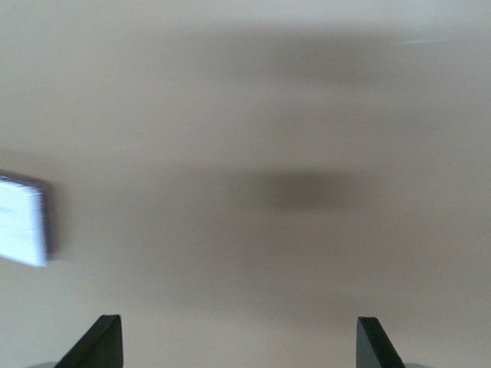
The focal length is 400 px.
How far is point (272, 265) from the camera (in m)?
0.347
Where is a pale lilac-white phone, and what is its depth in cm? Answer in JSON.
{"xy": [5, 217], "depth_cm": 36.1}
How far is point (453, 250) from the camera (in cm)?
31.2
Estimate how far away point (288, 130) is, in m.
0.296
